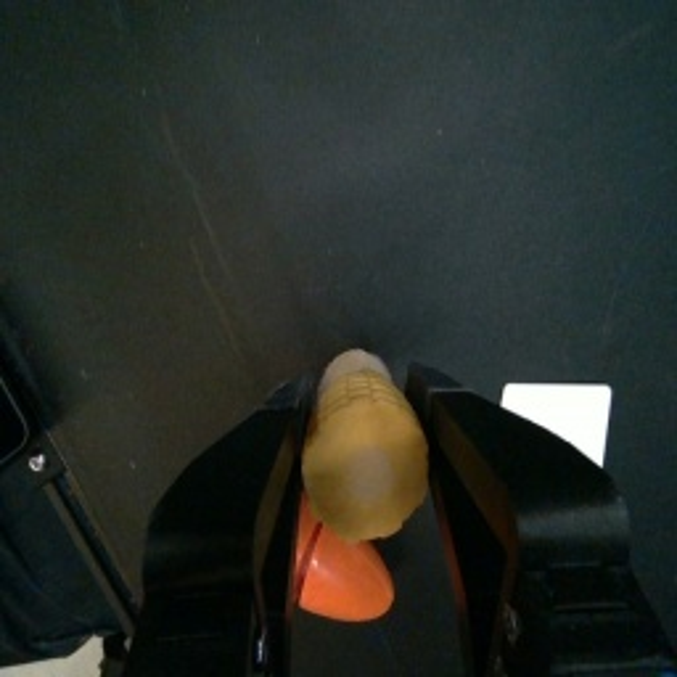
Estimate the true distance between the surface at <133, 281> and the surface at <75, 167>. No need to be exact. Say it as you would aloud.
forty millimetres
Depth of the surface at <146, 239> from the viewer? No need to be exact. Say it as you would aloud.
one hundred seventy-five millimetres
distance from camera to the surface at <382, 321>? No need to be exact. Say it as you would aloud.
one hundred seventy-seven millimetres
How far from the camera would you say the surface at <75, 167> is? No need to be exact. Say it as you would aloud.
one hundred sixty-nine millimetres
What depth does the camera see the surface at <543, 363> at? No need to be exact. Say it as you would aloud.
one hundred seventy-eight millimetres
Say the depth of the surface at <78, 228>. No need to be exact. Say it as you would aloud.
one hundred seventy-five millimetres
